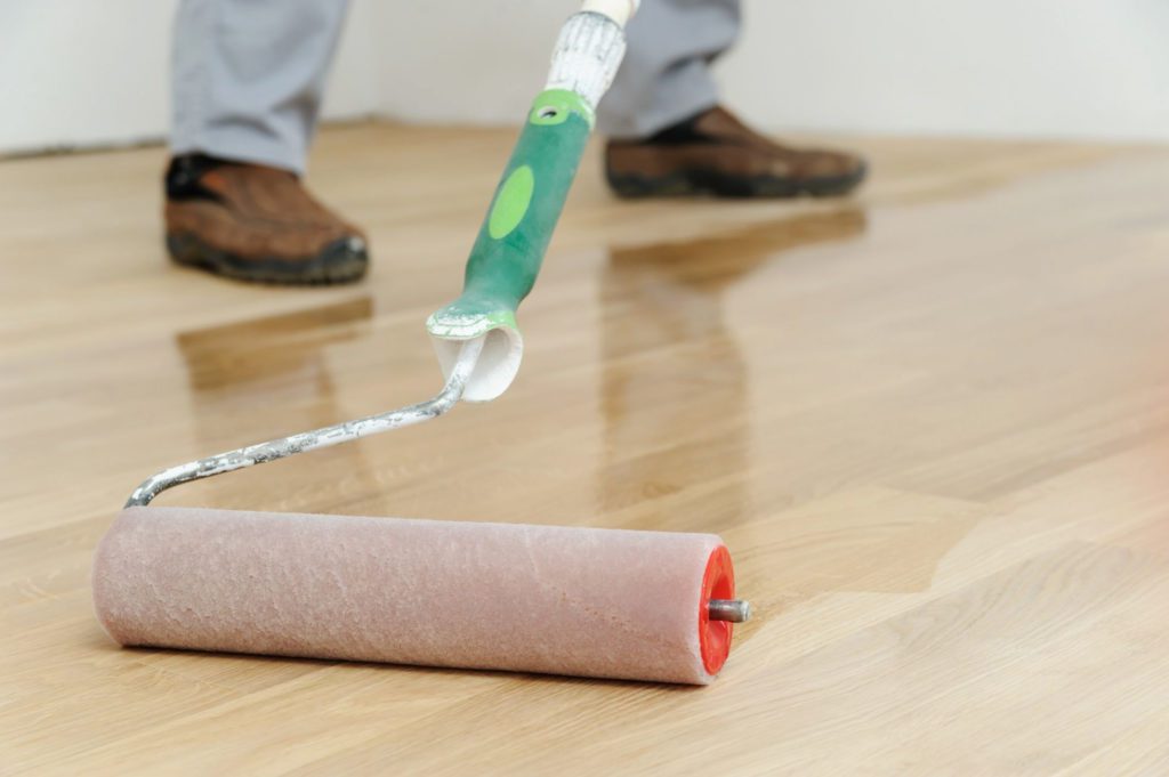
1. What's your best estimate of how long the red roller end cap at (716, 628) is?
0.05 metres
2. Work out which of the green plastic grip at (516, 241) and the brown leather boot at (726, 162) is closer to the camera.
The green plastic grip
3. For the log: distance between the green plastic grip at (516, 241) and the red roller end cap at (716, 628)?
0.21 metres
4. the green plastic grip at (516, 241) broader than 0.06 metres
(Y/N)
N
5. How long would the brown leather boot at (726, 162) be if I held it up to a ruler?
0.24 metres
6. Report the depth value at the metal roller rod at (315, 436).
1.05 metres
